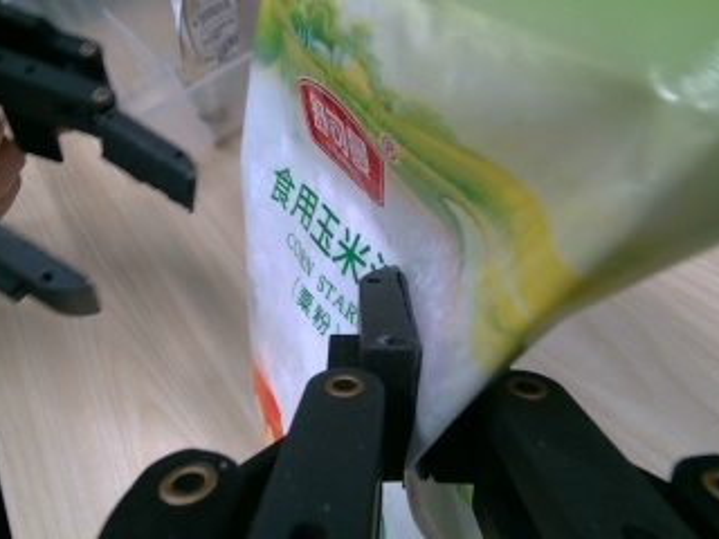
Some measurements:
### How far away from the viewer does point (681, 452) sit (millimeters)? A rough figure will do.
181mm from the camera.

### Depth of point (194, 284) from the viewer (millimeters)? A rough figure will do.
Maybe 272mm.

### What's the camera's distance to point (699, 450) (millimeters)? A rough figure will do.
Around 180mm.

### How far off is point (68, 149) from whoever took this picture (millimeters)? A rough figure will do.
That's 375mm.

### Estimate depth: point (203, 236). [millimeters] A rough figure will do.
About 292mm from the camera.

